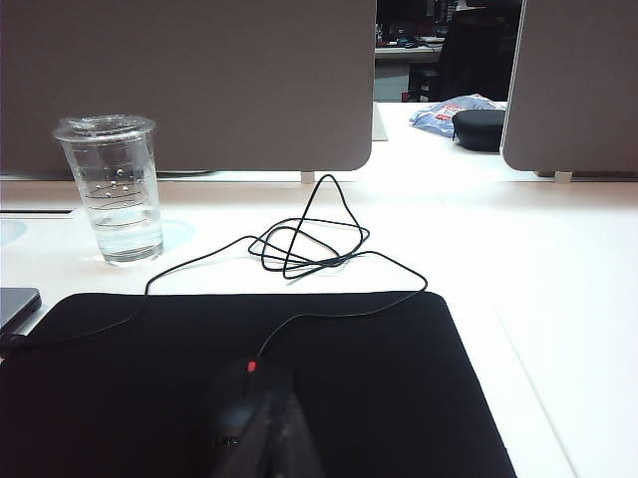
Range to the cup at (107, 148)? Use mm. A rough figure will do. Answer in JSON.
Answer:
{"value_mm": 432}
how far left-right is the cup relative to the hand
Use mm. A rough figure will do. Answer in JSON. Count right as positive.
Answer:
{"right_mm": -205}
